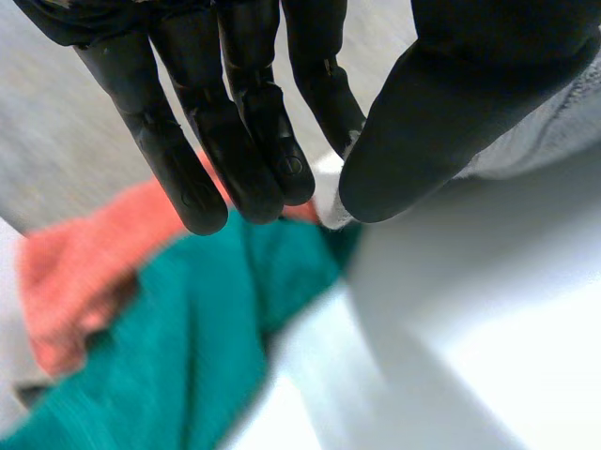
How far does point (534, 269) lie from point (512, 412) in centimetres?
9.2

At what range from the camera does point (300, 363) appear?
298 millimetres

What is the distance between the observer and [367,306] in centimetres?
30.4

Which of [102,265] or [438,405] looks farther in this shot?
[102,265]

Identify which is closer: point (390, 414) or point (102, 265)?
point (390, 414)

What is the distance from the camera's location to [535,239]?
0.255 metres

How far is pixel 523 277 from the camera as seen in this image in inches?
9.36

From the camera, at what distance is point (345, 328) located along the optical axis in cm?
30.0

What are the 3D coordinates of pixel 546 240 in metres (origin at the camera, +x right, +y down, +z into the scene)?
(0.167, 0.008, 0.250)

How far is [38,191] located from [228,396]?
0.545m

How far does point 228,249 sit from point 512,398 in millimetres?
214

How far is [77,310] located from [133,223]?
0.299 ft

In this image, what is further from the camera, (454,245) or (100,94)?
(100,94)

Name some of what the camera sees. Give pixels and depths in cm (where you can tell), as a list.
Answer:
- towel [554, 131]
- green cloth [189, 338]: 28.0 cm
- orange cloth [76, 272]: 34.2 cm

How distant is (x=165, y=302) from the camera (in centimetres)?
29.1

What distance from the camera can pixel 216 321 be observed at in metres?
0.284

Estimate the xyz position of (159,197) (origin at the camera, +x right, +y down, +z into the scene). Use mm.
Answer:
(-141, -31, 365)

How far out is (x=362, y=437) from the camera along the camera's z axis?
231 mm
